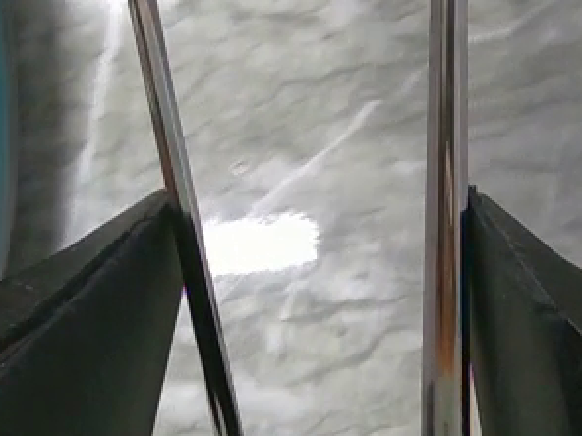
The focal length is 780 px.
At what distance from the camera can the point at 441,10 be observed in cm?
21.6

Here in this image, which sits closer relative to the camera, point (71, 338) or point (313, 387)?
point (71, 338)

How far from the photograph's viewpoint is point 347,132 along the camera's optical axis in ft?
0.762

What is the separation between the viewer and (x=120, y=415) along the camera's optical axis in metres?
0.115

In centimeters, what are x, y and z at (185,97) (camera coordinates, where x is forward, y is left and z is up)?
(23.9, 3.2, 3.7)

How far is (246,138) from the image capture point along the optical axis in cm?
23.9

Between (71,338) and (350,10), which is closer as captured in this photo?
(71,338)

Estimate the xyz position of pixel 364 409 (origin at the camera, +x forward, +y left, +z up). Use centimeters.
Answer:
(25.8, -2.4, -6.1)

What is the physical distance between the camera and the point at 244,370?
0.262 m

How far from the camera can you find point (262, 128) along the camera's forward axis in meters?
0.237

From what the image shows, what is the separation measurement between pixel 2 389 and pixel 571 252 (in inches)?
7.43

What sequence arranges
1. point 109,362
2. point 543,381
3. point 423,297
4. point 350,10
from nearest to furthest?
1. point 543,381
2. point 109,362
3. point 350,10
4. point 423,297

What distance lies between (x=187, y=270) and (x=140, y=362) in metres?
0.037

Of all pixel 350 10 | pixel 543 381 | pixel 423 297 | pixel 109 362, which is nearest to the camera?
pixel 543 381

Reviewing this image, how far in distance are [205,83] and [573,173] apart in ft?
0.373

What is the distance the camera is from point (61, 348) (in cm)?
9.2

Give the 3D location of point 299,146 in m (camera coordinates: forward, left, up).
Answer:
(0.236, -0.003, 0.022)

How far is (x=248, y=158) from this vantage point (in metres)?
0.241

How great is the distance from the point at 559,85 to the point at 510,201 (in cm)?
3.7

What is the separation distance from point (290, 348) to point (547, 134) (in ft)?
0.347

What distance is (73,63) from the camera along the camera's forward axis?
242mm

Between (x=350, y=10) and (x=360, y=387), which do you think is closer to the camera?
(x=350, y=10)

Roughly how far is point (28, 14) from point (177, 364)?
122 millimetres
